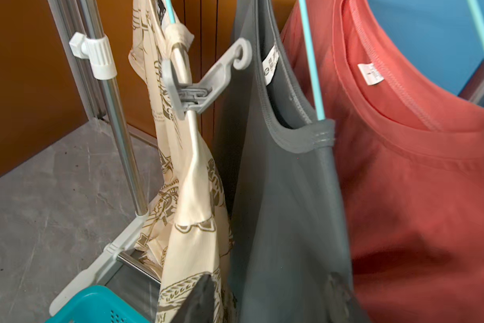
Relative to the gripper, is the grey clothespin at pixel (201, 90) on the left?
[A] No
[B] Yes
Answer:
[B]
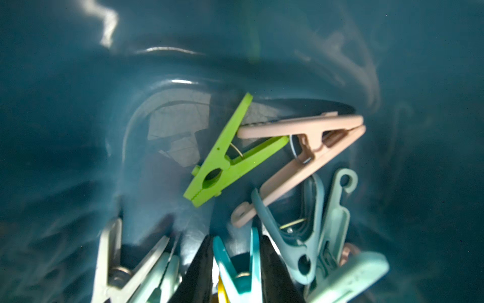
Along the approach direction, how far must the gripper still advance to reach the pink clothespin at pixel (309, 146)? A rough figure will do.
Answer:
0.01 m
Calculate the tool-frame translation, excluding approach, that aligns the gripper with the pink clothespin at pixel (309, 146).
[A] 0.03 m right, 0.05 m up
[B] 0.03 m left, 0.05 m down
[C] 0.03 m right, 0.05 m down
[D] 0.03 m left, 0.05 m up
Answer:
[A]
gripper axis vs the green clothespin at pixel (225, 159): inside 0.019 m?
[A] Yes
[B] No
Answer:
[B]
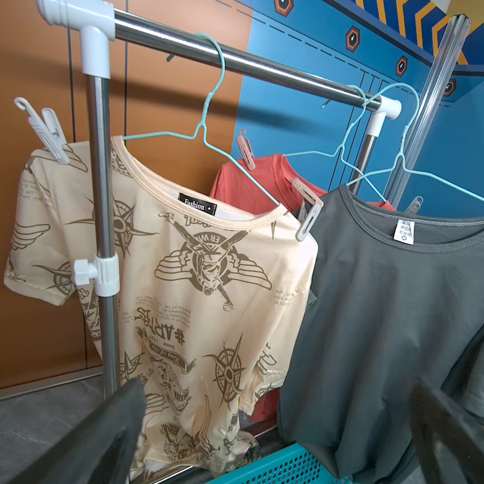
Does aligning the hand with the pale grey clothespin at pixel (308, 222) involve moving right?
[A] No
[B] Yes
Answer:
[B]
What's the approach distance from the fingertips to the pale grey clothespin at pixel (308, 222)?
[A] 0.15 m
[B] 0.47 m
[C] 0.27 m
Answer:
[C]
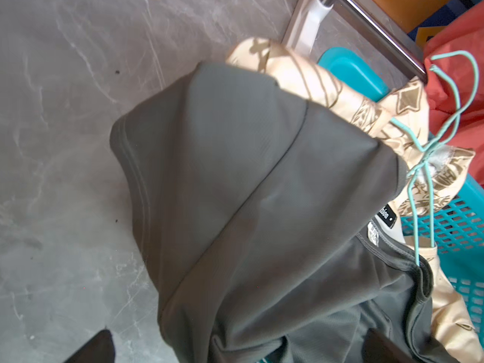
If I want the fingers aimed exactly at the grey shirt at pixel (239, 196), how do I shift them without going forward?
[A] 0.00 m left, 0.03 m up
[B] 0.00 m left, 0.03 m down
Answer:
[A]
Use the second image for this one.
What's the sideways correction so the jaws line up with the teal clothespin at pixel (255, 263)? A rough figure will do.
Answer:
0.01 m right
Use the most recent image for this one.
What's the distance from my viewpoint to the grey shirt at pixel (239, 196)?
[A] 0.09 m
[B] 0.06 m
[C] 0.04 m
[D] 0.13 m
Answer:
[D]
